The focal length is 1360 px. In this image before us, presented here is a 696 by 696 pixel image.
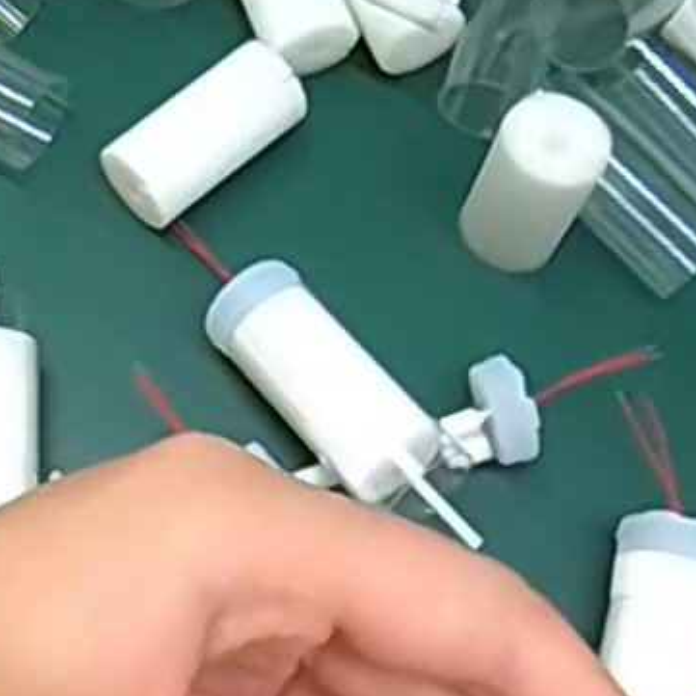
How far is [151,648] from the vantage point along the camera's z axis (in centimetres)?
15.6

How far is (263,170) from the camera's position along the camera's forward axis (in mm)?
292

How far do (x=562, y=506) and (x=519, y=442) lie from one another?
1.5cm

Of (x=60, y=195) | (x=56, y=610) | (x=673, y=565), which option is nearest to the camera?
(x=56, y=610)

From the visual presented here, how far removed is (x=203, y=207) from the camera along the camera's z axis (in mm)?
286

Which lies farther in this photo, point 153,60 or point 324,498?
point 153,60

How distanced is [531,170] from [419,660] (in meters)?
0.116

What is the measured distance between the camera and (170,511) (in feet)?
0.532

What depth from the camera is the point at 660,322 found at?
0.948 ft

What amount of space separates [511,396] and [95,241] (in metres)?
0.093

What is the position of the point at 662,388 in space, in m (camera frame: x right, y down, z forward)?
(0.063, 0.008, 0.282)

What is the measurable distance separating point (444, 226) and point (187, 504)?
0.477ft

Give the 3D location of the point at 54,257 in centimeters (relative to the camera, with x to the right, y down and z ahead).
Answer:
(-6.2, -1.9, 28.5)

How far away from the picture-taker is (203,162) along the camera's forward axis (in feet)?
0.900

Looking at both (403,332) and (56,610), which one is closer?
(56,610)

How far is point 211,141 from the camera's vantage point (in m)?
0.275

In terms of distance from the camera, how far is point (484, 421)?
0.266 metres

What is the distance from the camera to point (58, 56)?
29.4 cm

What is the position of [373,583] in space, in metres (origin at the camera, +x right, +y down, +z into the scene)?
(0.003, 0.029, 0.166)

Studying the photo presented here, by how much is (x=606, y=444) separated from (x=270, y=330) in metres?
0.068

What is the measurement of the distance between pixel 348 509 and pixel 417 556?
10 millimetres

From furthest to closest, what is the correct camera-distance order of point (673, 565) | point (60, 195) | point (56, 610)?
point (60, 195), point (673, 565), point (56, 610)

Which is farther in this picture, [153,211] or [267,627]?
[153,211]
